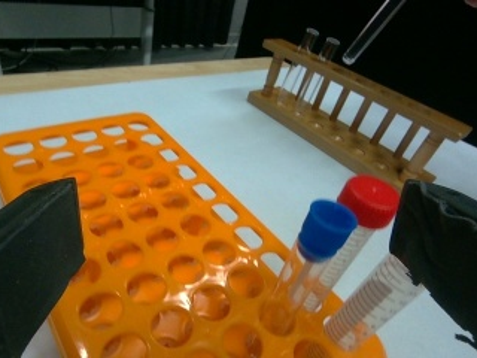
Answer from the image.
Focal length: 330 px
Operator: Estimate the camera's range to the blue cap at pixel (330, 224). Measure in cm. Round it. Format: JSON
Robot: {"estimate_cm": 11}
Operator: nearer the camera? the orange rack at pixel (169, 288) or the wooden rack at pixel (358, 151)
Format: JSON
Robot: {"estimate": "orange rack"}
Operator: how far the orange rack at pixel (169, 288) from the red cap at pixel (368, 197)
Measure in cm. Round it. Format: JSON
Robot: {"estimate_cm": 10}
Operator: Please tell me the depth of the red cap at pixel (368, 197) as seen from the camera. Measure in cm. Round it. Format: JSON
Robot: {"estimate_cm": 12}
